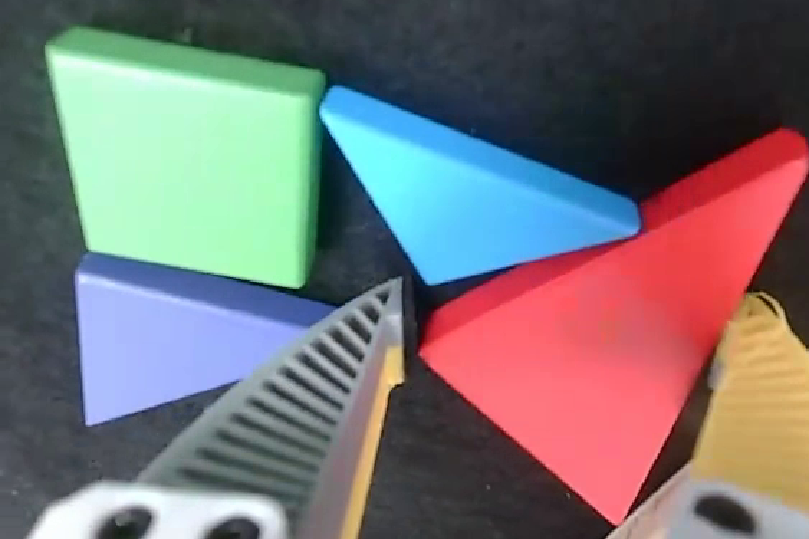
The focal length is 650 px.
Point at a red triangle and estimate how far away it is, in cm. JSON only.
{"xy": [579, 349], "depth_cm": 11.6}
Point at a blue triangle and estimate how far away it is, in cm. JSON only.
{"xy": [470, 209], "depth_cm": 10.2}
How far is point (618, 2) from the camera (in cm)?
8.6
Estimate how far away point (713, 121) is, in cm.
9.6
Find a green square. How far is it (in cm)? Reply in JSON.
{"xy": [193, 144], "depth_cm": 9.3}
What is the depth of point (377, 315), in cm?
11.5
